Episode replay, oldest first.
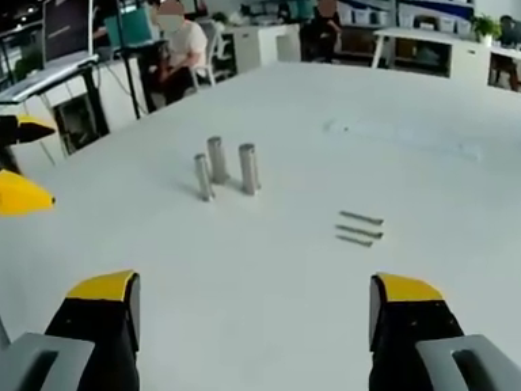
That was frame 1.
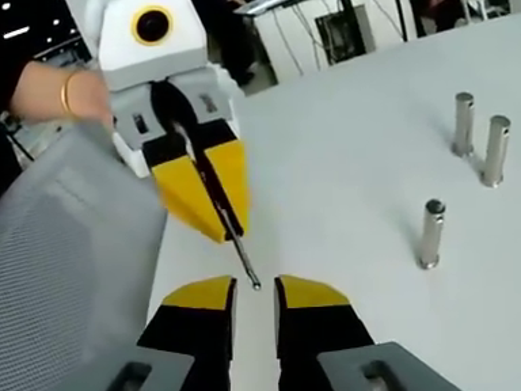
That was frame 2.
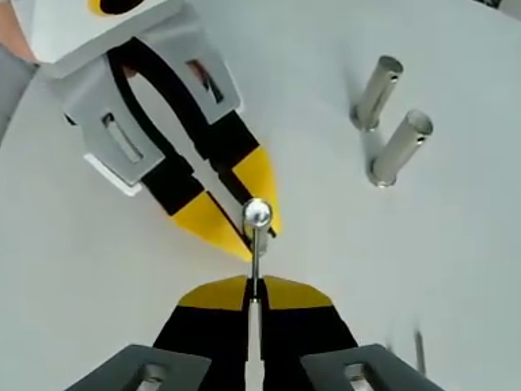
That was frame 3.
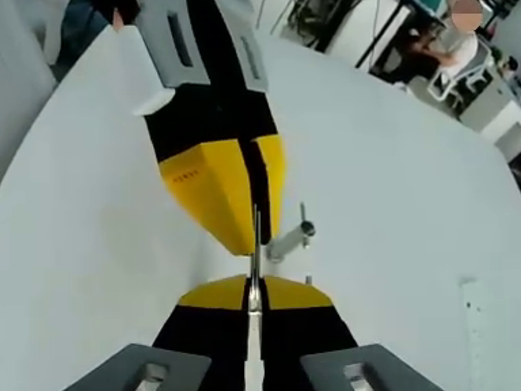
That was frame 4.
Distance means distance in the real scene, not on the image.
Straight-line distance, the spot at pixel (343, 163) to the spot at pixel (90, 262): 311 mm.
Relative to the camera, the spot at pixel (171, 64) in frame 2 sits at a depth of 175 mm.
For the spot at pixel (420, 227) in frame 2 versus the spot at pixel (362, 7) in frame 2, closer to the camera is the spot at pixel (420, 227) in frame 2.
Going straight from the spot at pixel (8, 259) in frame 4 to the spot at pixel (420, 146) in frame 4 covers 612 mm.
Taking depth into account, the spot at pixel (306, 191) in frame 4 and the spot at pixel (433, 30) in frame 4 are 2490 mm apart.
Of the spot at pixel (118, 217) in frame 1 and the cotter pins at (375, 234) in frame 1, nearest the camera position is the cotter pins at (375, 234) in frame 1.
